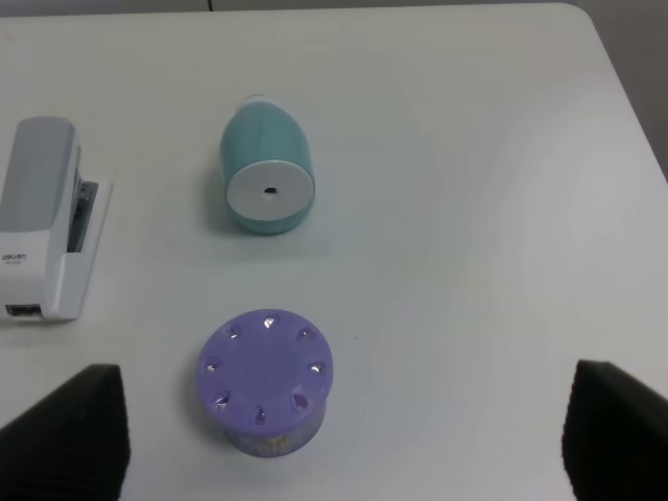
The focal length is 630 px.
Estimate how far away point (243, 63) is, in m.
0.603
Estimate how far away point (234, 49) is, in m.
0.616
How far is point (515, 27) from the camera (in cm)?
64.4
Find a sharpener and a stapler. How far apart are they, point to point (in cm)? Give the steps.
Sharpener: pixel (268, 175), depth ≈ 41.5 cm
Stapler: pixel (42, 218), depth ≈ 40.9 cm
Offset in the image plane ≈ 14.6 cm
Depth offset = 41.5 - 40.9 = 0.6 cm
Distance = √(offset in the image plane² + depth offset²) = √(14.6² + 0.6²) = 14.6 cm
